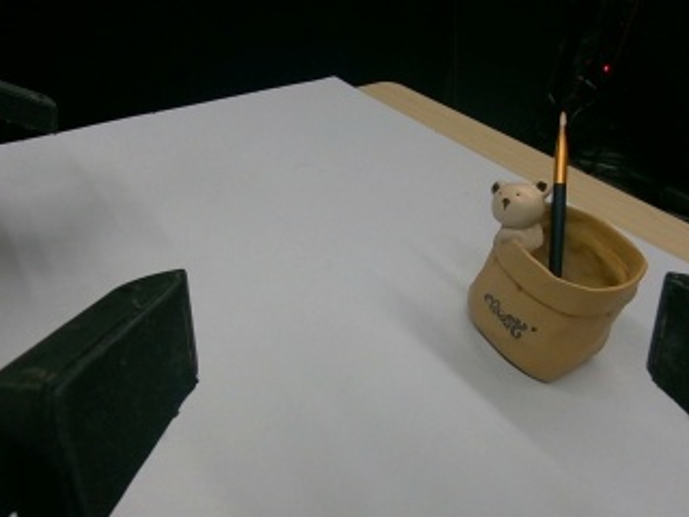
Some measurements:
Query: Could you estimate how far the pot seen at 554,306 is from the camera? (Unit: millimeters) Return JSON.
Result: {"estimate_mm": 231}
Query: In this image, which is closer: pixel 498,365 or pixel 315,468? Return JSON.
Result: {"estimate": "pixel 315,468"}
Query: Pixel 46,324 is how far from the camera? (Unit: millimeters) Return JSON.
Result: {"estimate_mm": 302}
